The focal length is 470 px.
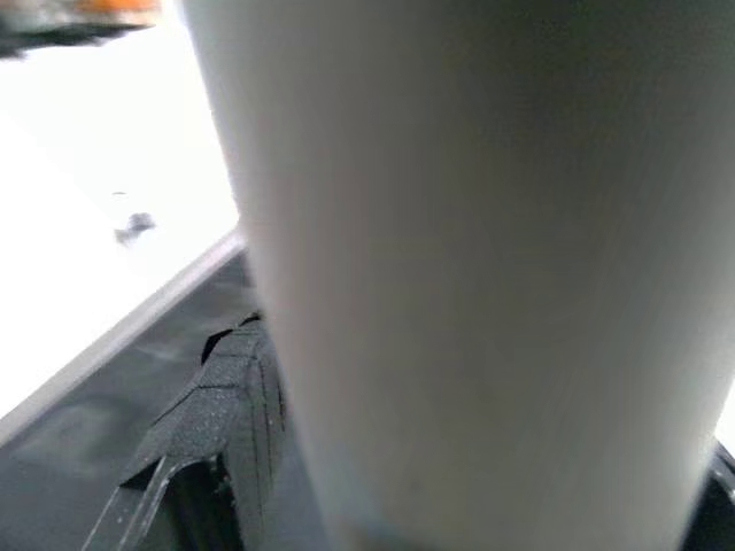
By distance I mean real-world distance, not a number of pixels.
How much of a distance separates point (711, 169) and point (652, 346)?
19mm

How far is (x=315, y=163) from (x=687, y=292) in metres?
0.039

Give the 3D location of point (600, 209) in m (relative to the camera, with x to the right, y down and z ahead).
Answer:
(0.020, -0.005, 0.040)

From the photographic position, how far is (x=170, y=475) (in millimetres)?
59

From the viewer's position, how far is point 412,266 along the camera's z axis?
0.044 metres

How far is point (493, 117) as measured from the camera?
3.7cm

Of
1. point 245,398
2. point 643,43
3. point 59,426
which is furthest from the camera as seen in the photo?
point 59,426

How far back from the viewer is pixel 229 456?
6.2 centimetres

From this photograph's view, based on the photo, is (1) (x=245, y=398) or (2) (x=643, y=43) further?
(1) (x=245, y=398)

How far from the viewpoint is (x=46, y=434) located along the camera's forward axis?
8.62 inches

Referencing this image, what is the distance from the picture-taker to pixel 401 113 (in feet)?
0.122

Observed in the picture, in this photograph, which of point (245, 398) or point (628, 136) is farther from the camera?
point (245, 398)

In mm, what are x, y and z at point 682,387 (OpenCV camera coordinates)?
(36, 13, 54)

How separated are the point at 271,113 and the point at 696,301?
0.046 meters

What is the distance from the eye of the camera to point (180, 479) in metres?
0.060

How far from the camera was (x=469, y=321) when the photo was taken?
0.046 meters

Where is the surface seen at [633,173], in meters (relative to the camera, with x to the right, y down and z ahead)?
(0.022, -0.008, 0.039)

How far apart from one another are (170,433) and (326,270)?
3.7 centimetres

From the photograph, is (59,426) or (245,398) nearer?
(245,398)

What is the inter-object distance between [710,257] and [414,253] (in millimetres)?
30

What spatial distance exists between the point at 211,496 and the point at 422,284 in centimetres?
4.2

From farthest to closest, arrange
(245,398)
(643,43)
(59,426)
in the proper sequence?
(59,426) → (245,398) → (643,43)

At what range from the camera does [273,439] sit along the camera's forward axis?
7.6 cm
